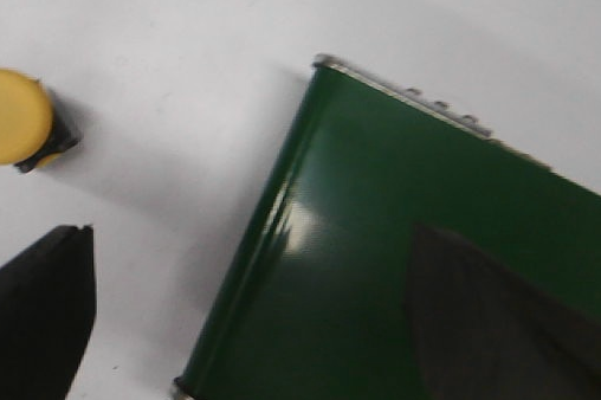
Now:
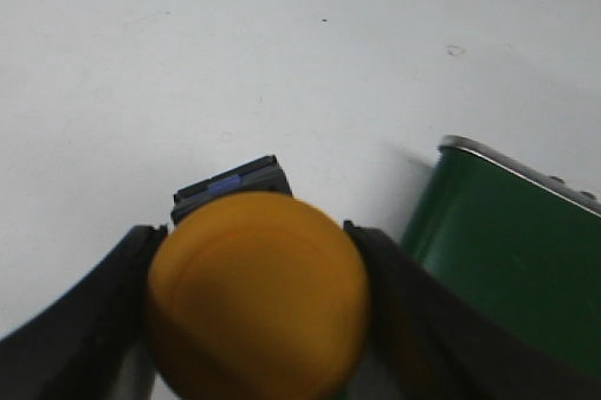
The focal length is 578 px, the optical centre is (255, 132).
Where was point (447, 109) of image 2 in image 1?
[328, 31]
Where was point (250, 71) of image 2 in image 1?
out of view
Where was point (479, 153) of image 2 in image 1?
[345, 68]
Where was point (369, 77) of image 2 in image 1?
[256, 1]
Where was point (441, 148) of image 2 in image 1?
[314, 66]
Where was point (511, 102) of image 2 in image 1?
[384, 23]
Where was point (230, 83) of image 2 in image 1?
[120, 8]
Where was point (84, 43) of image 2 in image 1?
out of view
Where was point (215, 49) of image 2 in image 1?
out of view
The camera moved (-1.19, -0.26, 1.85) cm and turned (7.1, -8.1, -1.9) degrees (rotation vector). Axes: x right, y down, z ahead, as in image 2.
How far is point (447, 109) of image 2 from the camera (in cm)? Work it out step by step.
In image 1: (328, 31)
Lens distortion: small
Corrected for the turn = (328, 31) rotated by (-7.1, 8.1, 1.9) degrees = (414, 106)
Shift in x = 414 - 447 = -33 px
Pixels from centre = 414 - 255 = 159 px
Depth = (focal length * move right - pixels from centre * move ahead) / shift = (578 * (-1.19) - 159 * 1.85) / (-33) = (-687.82 - 294.15) / (-33) = -981.97 / (-33) = 29.8 cm
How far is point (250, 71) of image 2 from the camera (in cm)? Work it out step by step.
In image 1: out of view, so can't triangulate
Depth ~ 30.3 cm
